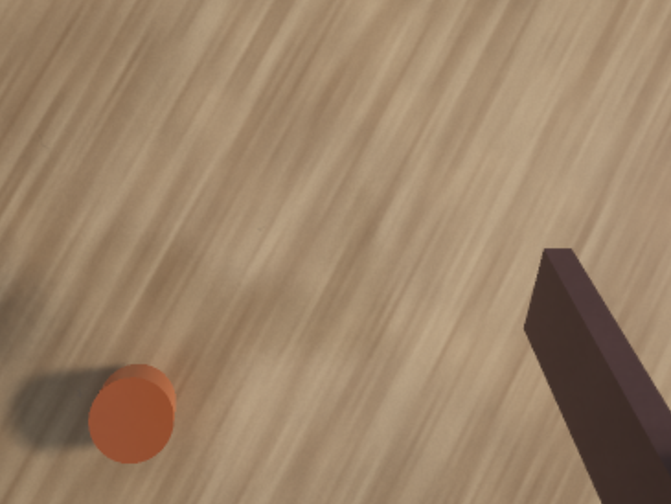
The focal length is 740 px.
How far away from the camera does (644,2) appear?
10.37 inches

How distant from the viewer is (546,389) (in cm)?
25.8

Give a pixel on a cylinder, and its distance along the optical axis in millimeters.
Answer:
[133,414], 209 millimeters

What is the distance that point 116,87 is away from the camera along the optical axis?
0.23 meters

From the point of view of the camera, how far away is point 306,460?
0.24 meters

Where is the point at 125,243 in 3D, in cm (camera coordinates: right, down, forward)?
(-6.7, -0.3, 23.0)

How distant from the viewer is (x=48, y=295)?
8.88 inches

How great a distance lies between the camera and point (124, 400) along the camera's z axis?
0.683 ft

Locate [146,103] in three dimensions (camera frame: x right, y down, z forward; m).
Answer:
(-0.061, -0.048, 0.230)

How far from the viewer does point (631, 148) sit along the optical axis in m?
0.26

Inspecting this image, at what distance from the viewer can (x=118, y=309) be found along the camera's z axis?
23.0 centimetres

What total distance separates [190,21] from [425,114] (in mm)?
85
